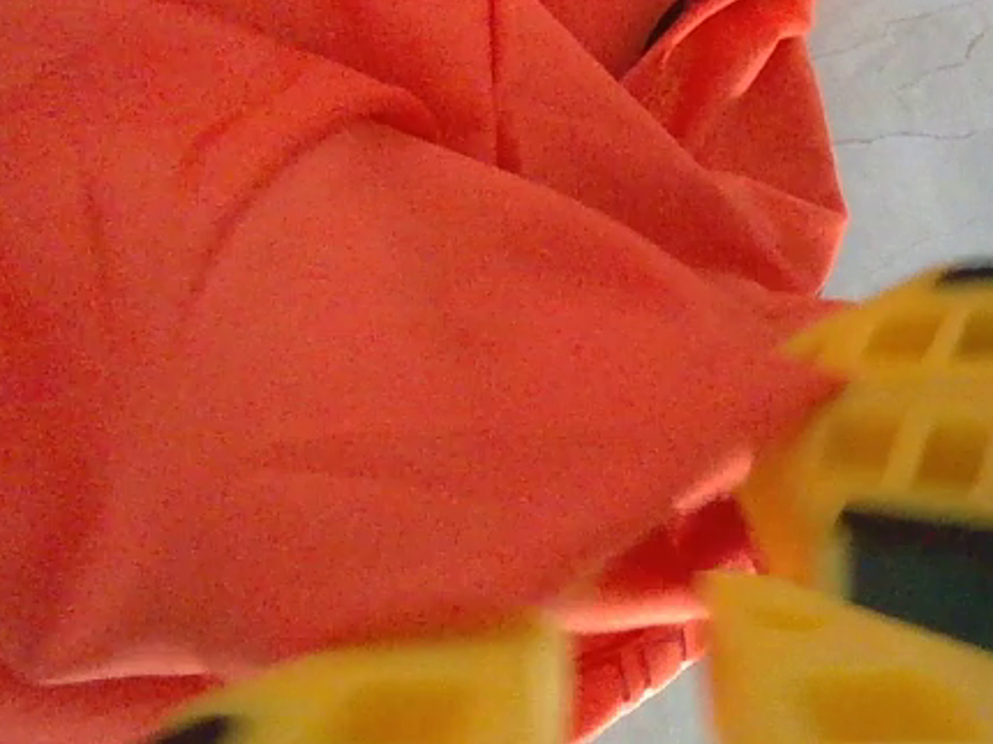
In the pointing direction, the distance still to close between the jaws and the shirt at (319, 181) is 43 mm.
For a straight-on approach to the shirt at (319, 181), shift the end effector 40 mm to the left and 32 mm up.
